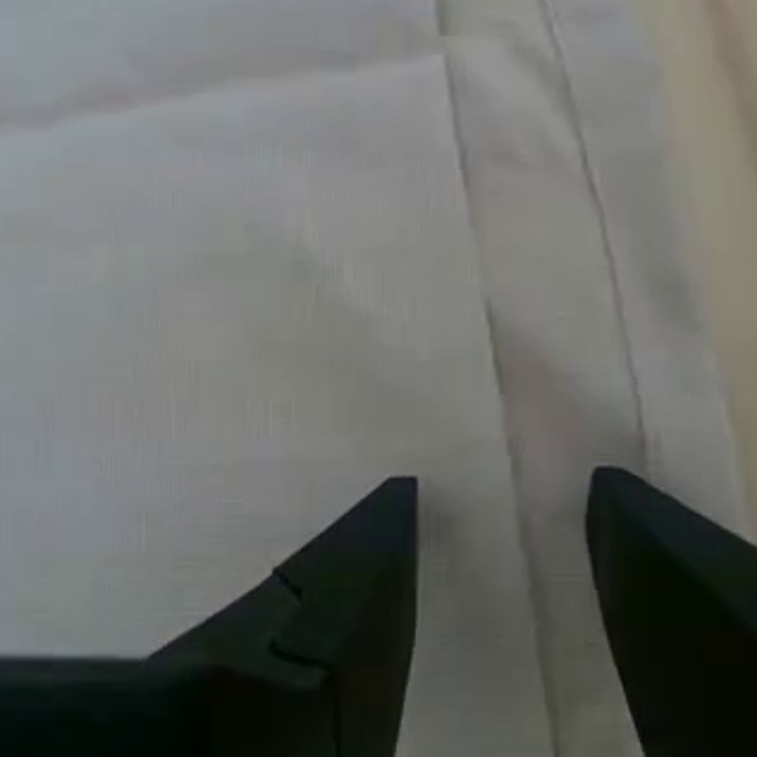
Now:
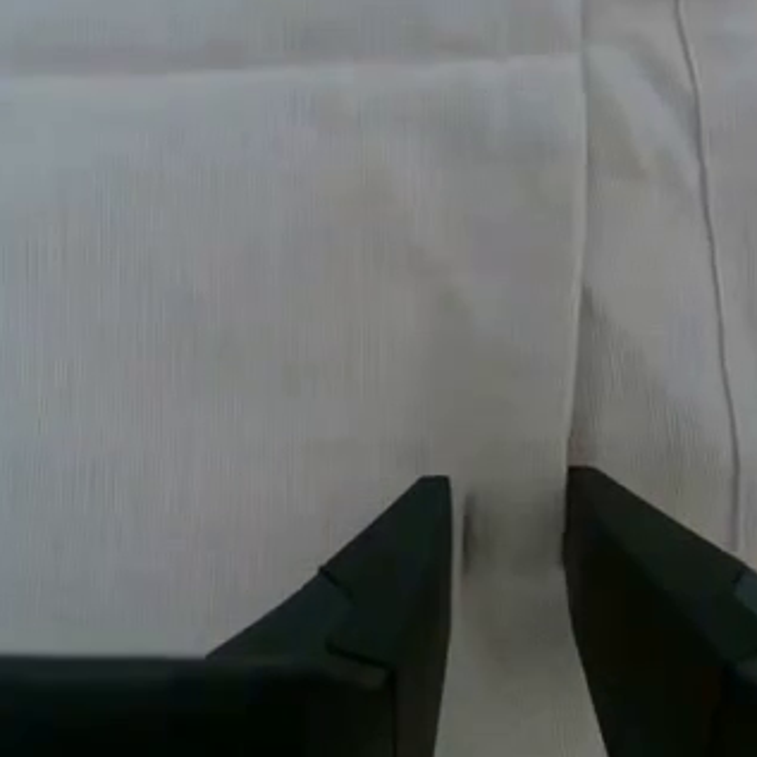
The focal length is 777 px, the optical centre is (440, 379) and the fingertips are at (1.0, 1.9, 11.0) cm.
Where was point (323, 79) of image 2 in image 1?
[200, 109]
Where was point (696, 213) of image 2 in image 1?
[582, 190]
